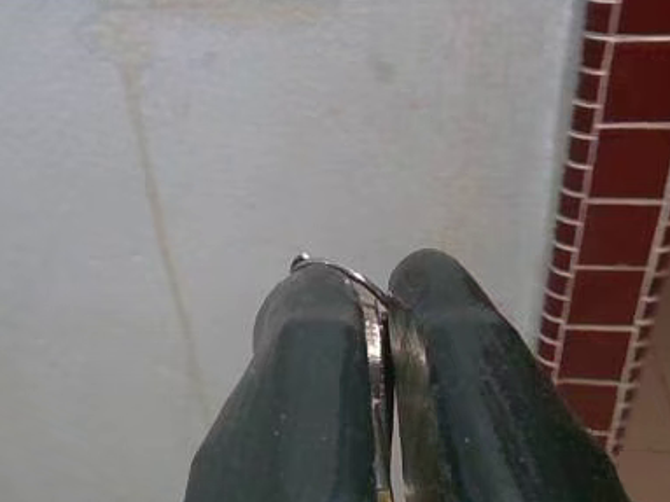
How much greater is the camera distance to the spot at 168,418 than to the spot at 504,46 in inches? 9.2 inches, approximately.
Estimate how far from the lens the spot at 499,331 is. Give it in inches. Approximately 3.0 inches.
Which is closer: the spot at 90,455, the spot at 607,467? I'd say the spot at 607,467.
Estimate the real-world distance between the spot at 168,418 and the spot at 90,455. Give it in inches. That's roughly 4.7 inches.
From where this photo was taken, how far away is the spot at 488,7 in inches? About 17.2 inches from the camera.
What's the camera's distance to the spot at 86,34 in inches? Its depth is about 19.2 inches.
